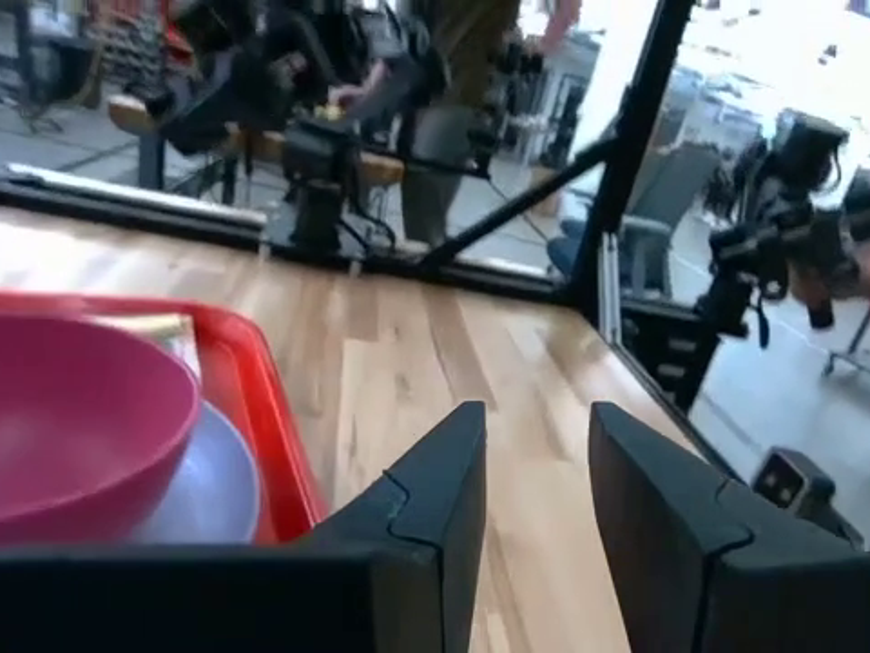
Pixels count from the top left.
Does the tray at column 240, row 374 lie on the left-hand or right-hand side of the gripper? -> left
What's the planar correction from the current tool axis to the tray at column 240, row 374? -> left by 20.4 cm, down by 12.9 cm
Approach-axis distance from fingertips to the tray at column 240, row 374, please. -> approximately 31.5 cm
